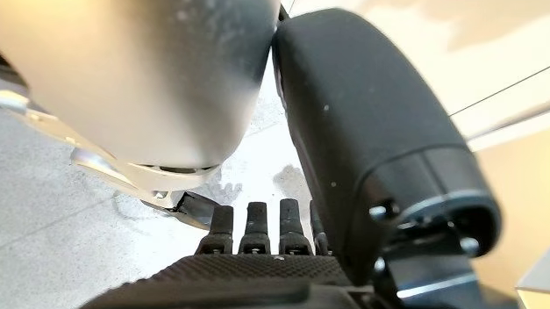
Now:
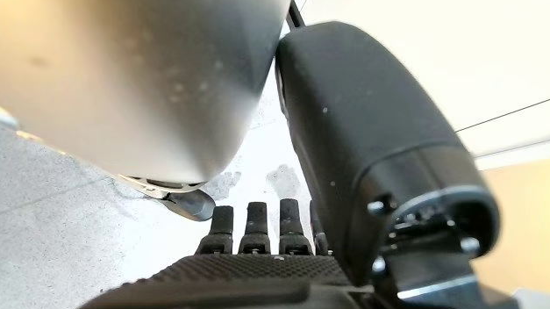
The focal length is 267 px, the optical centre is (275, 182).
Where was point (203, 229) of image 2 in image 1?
hidden
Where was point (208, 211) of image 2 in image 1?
hidden
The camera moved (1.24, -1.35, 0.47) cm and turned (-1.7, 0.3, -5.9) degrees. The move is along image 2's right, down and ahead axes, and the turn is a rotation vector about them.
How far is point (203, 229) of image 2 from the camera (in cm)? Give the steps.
In image 1: hidden, so can't triangulate
Depth by eye ≈ 61.0 cm
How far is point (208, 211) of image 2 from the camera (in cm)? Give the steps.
In image 1: hidden, so can't triangulate
Depth by eye ≈ 56.1 cm
